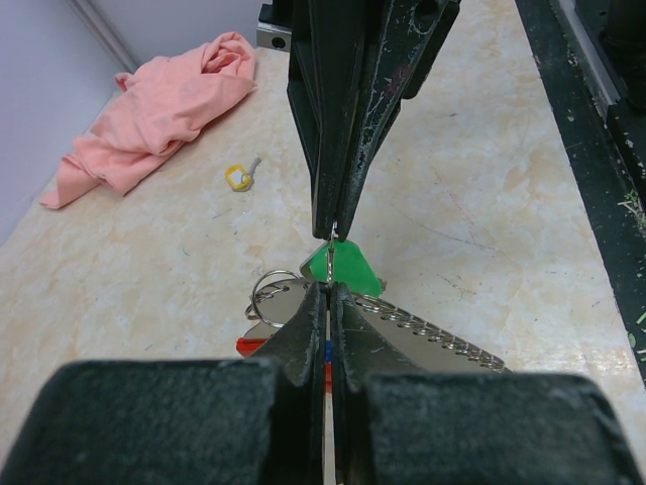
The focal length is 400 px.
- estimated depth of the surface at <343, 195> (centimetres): 14.3
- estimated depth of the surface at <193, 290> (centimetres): 37.1
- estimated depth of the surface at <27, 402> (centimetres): 35.8
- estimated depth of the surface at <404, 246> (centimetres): 32.1
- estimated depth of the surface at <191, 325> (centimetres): 34.6
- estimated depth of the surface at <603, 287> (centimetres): 25.0
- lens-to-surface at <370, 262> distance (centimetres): 32.3
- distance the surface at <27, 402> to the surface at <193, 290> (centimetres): 18.0
